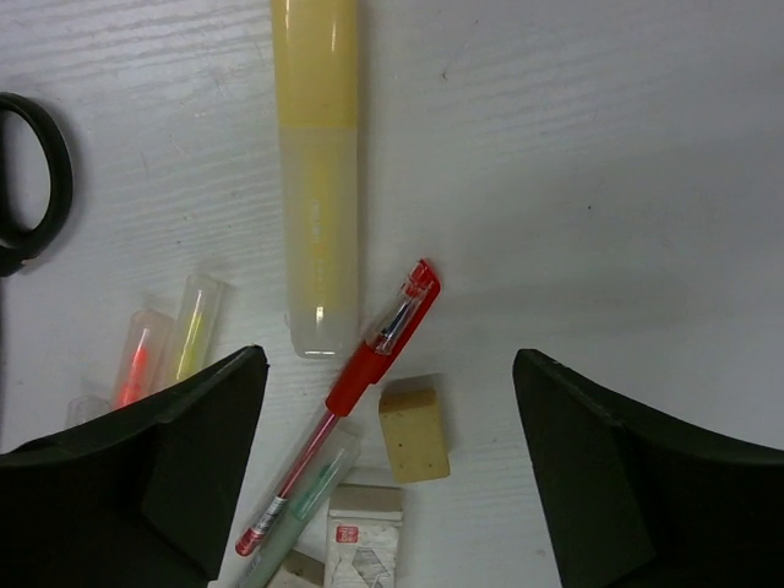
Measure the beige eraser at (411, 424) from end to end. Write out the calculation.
Actual span ≈ 3.4 cm
Opposite edges: (406, 392), (422, 480)
Span in pixels = √((422 - 406)² + (480 - 392)²) = 89 px
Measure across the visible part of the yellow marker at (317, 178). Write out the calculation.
Actual span ≈ 2.3 cm
Opposite edges: (282, 179), (356, 177)
Span in pixels = √((356 - 282)² + (179 - 177)²) = 74 px
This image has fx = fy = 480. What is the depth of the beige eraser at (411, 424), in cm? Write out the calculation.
Distance from the camera = focal length · actual span / span in pixels = 480 · 3.4 / 89 = 18.3 cm
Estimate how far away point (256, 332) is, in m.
0.18
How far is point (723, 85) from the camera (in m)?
0.15
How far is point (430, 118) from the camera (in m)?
0.15
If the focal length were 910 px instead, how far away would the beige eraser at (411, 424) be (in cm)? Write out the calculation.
Distance from the camera = focal length · actual span / span in pixels = 910 · 3.4 / 89 = 34.8 cm
